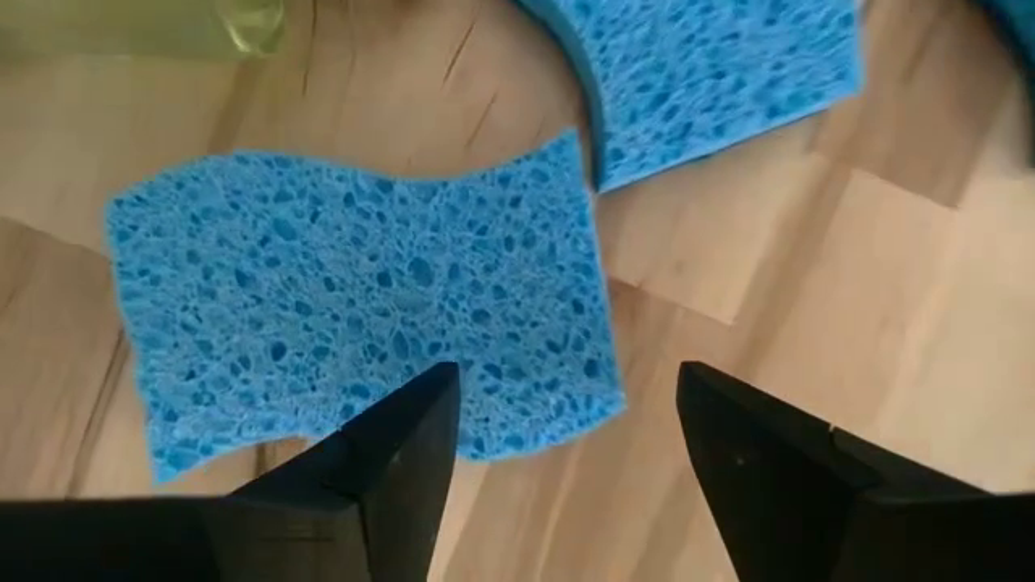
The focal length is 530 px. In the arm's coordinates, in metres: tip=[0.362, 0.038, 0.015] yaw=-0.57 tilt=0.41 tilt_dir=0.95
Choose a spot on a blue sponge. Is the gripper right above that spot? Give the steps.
Blue sponge: pixel (317, 275)
Where the gripper would land: (575, 377)
Gap right in the picture ~ -0.055 m
Gap up in the picture ~ 0.022 m
Picture right, in the arm's axes = (cos(yaw), sin(yaw)) = (cos(-0.57), sin(-0.57)) = (0.842, -0.540)
Picture up, in the arm's axes = (-sin(yaw), cos(yaw)) = (0.540, 0.842)
Move = gap right * picture right + gap up * picture up = -0.055 * (0.842, -0.540) + 0.022 * (0.540, 0.842) = (-0.034, 0.048) m
New position = tip + move = (0.362, 0.038) + (-0.034, 0.048) = (0.328, 0.086) m
Distance to move = sqrt((-0.034)**2 + 0.048**2) = 0.059 m
Lined up (within 0.02 m)? 0.059 >= 0.02, so no
